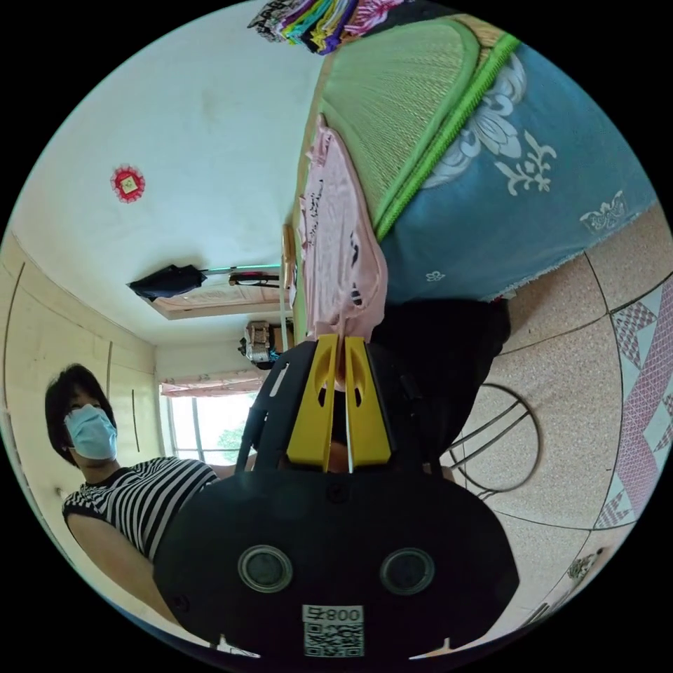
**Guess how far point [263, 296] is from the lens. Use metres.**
2.573 metres

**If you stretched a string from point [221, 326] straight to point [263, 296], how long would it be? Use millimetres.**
1159 millimetres

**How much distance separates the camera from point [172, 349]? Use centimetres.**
329.0 centimetres

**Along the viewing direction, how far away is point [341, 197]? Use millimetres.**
321 millimetres

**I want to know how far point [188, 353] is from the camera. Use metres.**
3.390 metres

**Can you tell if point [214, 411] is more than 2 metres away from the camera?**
Yes

